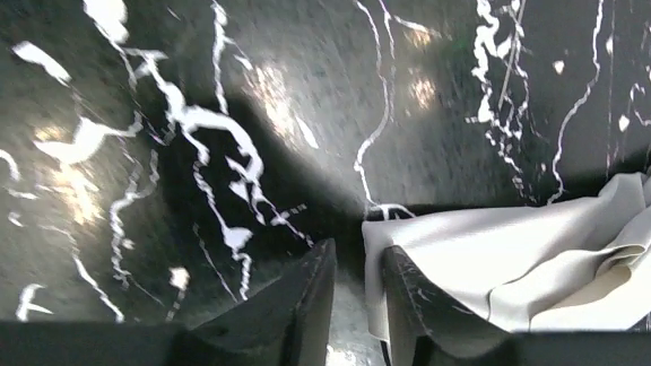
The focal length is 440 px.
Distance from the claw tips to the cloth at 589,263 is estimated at 4.2 in.
